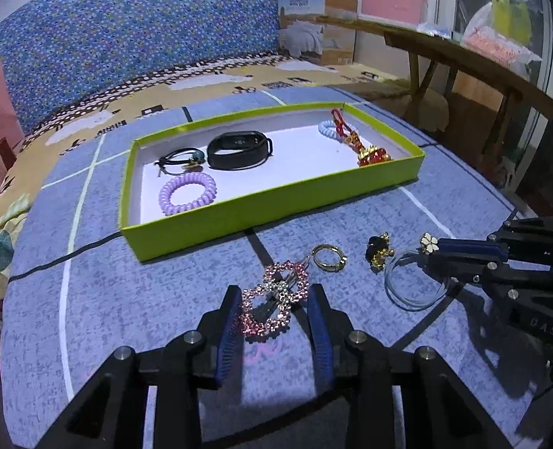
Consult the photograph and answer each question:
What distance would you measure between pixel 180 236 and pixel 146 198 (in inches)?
3.24

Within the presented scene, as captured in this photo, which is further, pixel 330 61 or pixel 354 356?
pixel 330 61

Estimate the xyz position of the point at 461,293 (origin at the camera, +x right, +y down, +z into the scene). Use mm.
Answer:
(136, 49, 131)

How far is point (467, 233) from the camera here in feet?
0.568

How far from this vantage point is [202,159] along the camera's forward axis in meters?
0.229

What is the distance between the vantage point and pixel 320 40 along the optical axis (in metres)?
1.000

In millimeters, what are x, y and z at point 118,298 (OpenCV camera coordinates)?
(-105, 49, 128)

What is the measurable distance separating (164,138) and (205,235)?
152mm

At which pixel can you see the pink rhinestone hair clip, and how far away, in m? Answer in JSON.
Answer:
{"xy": [275, 300], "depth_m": 0.123}

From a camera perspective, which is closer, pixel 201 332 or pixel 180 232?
pixel 201 332

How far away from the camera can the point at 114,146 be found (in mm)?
285

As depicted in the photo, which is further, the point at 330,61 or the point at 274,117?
the point at 330,61

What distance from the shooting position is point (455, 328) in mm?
113

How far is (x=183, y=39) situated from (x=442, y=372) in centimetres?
152.8

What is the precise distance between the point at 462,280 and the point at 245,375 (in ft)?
0.464

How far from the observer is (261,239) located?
167mm

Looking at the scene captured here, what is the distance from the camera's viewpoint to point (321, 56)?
106.1 centimetres

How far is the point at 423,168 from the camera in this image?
0.807ft
